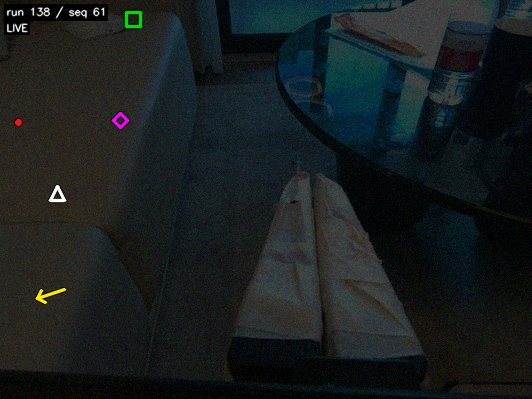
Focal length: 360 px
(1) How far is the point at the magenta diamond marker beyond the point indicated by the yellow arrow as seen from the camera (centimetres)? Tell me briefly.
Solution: The point at the magenta diamond marker sits 24.4 cm further back.
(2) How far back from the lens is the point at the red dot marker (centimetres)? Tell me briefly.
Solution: 61.6 cm or so.
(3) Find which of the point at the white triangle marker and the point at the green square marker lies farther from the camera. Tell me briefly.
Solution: The point at the green square marker is deeper.
